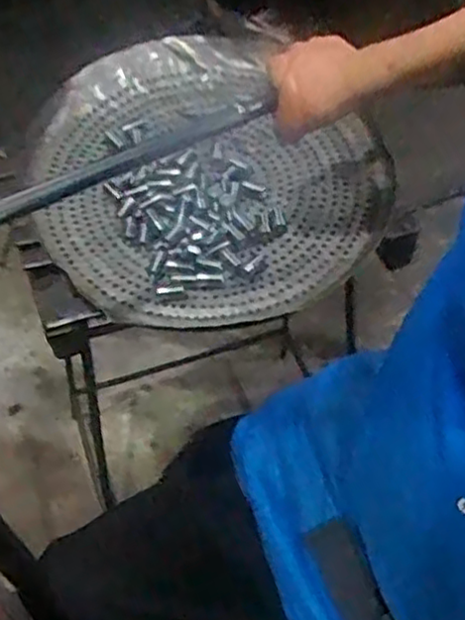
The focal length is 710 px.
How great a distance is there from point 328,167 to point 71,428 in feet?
2.83

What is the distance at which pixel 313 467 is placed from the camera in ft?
1.73

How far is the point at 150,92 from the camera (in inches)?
34.59

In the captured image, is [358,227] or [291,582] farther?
[358,227]

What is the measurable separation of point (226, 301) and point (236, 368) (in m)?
0.78

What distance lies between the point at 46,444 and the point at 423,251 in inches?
35.95

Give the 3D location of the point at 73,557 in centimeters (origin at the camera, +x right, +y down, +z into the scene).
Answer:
(-15.3, 23.8, 66.7)

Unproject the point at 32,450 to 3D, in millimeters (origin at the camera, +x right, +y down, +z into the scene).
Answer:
(-397, 278, 1392)

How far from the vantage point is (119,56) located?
86.8 cm

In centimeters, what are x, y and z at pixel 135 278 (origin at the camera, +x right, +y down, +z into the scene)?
(-9.9, -3.1, 72.7)

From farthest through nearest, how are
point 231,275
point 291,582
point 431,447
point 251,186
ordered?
point 251,186 → point 231,275 → point 291,582 → point 431,447

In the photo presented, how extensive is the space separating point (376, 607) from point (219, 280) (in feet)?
1.21

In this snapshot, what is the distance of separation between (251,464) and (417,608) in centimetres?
22.0

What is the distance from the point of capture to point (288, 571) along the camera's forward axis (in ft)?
1.68

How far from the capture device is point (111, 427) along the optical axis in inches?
55.41

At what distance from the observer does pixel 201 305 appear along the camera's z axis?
27.55 inches

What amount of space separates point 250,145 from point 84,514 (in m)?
0.74

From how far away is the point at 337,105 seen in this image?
598 mm

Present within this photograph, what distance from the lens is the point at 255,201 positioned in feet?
2.56

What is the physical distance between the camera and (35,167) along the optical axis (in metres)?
0.81

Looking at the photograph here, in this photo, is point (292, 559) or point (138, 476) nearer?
point (292, 559)

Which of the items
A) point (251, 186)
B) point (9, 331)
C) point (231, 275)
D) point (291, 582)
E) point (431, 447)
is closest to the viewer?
point (431, 447)

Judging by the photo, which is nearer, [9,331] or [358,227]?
[358,227]
